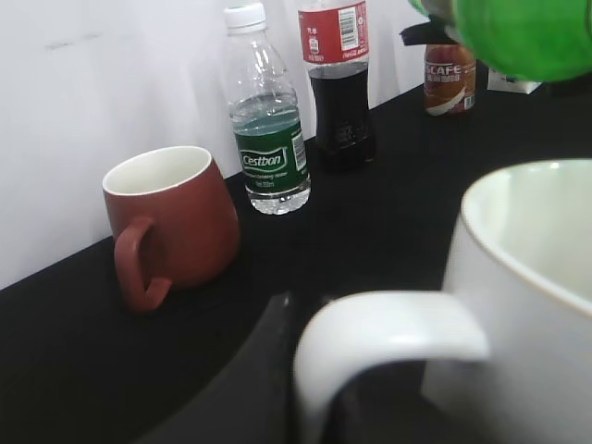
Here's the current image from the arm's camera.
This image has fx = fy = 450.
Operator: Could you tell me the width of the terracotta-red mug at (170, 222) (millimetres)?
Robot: Roughly 81 mm.
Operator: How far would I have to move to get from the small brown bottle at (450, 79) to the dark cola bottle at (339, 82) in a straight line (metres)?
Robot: Roughly 0.153 m.
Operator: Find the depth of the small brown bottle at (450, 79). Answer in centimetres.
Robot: Roughly 47.2 cm.
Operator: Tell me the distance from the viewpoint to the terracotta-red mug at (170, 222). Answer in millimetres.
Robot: Roughly 277 mm.
